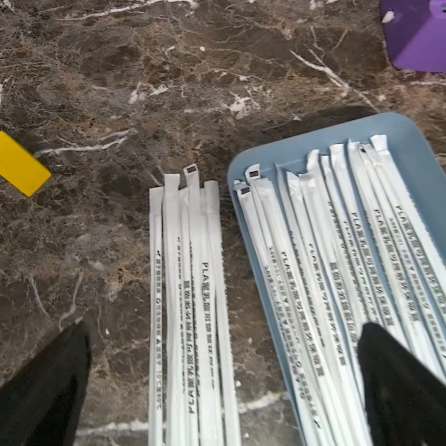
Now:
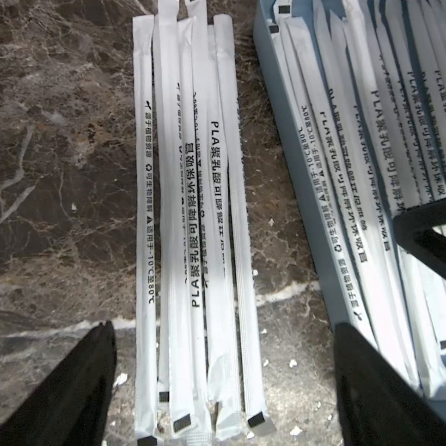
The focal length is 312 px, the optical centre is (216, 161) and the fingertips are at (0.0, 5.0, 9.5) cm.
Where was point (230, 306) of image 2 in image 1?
[218, 413]
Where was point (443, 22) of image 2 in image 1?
[380, 169]
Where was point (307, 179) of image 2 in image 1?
[270, 307]
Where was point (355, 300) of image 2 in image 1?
[314, 409]
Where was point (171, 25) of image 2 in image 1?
[174, 194]
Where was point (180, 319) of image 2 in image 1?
[180, 423]
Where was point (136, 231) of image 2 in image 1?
[149, 350]
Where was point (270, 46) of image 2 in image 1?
[242, 205]
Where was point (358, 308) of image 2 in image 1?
[317, 417]
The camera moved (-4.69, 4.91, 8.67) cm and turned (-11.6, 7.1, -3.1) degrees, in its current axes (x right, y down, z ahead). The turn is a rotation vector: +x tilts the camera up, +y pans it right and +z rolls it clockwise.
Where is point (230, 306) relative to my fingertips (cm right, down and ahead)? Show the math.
Same point in image 1: (218, 413)
Lens distortion: small
With the camera's turn undone = (218, 413) rotated by (11.6, -7.1, 3.1) degrees = (171, 323)
Disparity in x = 171 - 230 = -59 px
Pixels from centre = 171 - 216 = -45 px
Depth = (focal length * move right - pixels from centre * move ahead) / disparity = (312 * (-4.69) - (-45) * 8.67) / (-59) = (-1463.28 - (-390.15)) / (-59) = -1073.13 / (-59) = 18.2 cm
Right of the camera: about 0.8 cm
Down from the camera: about 7.9 cm
Offset = (right, down, depth) - fingertips = (0.8, 7.9, 18.2) - (0.0, 5.0, 9.5) = (0.8, 2.9, 8.7) cm
Would the fingertips close on that exact spot? no
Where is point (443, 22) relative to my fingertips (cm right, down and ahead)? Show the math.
Same point in image 1: (380, 169)
Lens distortion: small
With the camera's turn undone = (380, 169) rotated by (11.6, -7.1, 3.1) degrees = (336, 114)
Disparity in x = 336 - 443 = -107 px
Pixels from centre = 336 - 216 = 120 px
Depth = (focal length * move right - pixels from centre * move ahead) / disparity = (312 * (-4.69) - 120 * 8.67) / (-107) = (-1463.28 - 1040.4) / (-107) = -2503.68 / (-107) = 23.4 cm
Right of the camera: about 17.1 cm
Down from the camera: about -9.8 cm
Offset = (right, down, depth) - fingertips = (17.1, -9.8, 23.4) - (0.0, 5.0, 9.5) = (17.1, -14.8, 13.9) cm
Would the fingertips close on that exact spot? no
